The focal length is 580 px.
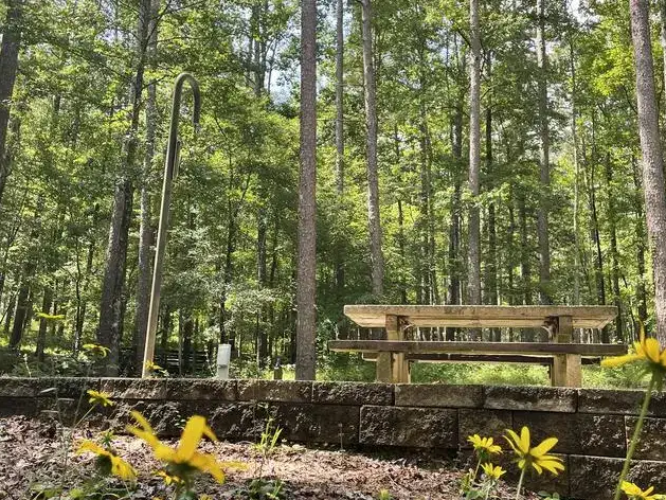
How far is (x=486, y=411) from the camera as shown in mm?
3422

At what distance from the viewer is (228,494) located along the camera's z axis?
8.23 feet

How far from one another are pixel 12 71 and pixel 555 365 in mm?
11315

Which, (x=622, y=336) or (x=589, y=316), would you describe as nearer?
(x=589, y=316)

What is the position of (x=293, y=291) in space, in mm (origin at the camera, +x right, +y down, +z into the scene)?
(-1139, 1218, 16927)

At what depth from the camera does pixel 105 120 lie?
38.9 feet

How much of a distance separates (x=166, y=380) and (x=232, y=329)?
444 inches

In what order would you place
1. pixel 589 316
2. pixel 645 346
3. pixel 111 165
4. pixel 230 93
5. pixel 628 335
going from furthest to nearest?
1. pixel 628 335
2. pixel 230 93
3. pixel 111 165
4. pixel 589 316
5. pixel 645 346

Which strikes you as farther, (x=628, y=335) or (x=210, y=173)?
(x=628, y=335)

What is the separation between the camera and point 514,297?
22592mm

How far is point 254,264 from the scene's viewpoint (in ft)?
66.9

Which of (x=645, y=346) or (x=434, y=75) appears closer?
(x=645, y=346)

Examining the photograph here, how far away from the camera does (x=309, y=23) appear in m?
9.90

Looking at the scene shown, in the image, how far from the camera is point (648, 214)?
30.7 feet

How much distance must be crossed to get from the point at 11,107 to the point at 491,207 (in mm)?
15285

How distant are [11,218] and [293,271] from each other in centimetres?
900

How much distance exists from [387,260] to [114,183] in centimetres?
852

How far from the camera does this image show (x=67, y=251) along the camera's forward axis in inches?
726

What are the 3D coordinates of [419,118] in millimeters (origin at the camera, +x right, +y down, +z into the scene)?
(2826, -4288, 18877)

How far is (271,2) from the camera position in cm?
1867

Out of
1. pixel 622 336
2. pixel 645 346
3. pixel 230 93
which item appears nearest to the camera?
pixel 645 346

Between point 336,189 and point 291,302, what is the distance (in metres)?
3.43

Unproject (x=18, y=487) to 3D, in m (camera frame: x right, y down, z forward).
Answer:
(-1.32, 1.00, 2.45)
